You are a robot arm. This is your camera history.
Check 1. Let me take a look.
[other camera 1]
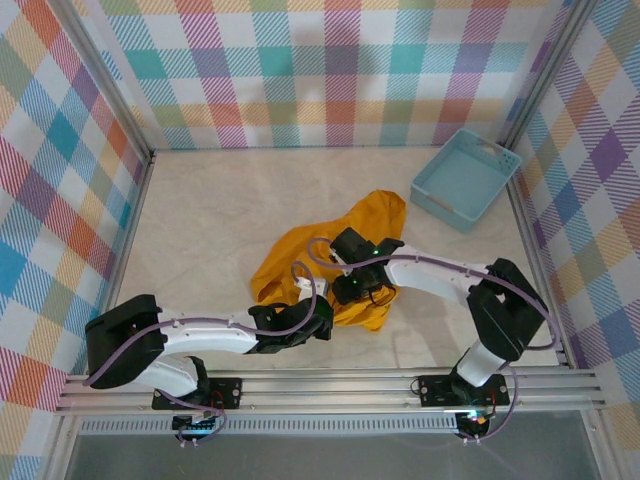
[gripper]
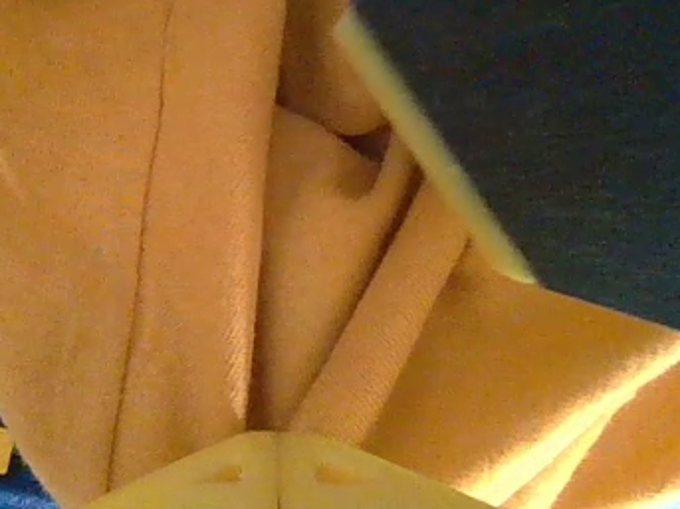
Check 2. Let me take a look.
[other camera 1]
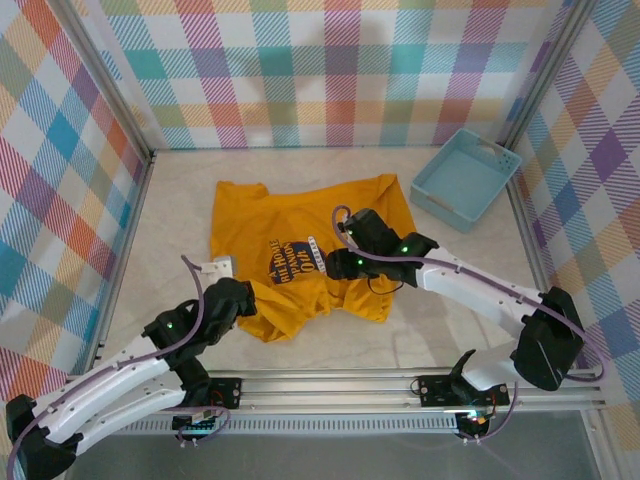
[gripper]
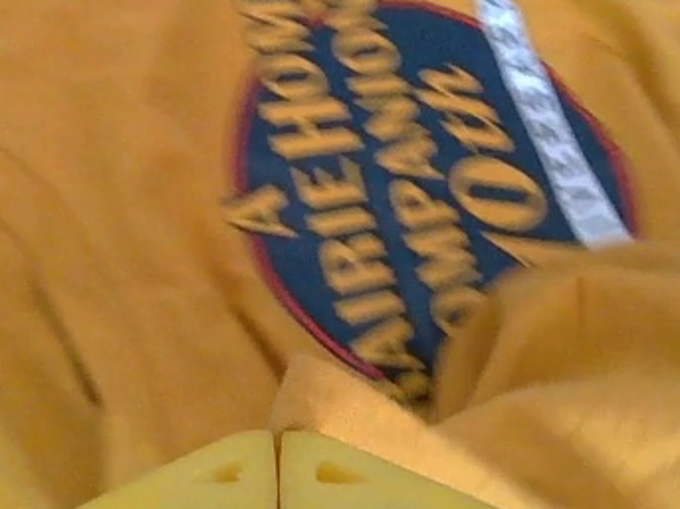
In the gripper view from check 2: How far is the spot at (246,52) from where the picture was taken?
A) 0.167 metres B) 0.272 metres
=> B
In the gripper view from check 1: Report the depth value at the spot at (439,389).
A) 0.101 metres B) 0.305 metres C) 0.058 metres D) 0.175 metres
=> A
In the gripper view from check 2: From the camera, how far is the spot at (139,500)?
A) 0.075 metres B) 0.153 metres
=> A
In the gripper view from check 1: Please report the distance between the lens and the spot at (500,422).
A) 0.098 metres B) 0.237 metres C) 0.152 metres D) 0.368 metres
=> A
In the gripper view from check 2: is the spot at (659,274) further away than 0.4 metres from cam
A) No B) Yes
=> A
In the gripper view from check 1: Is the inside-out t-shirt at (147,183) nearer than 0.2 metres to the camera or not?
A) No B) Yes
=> B
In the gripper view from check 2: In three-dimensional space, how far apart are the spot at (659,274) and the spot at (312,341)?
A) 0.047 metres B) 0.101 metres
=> B
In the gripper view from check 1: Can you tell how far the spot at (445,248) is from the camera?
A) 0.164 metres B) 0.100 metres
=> B
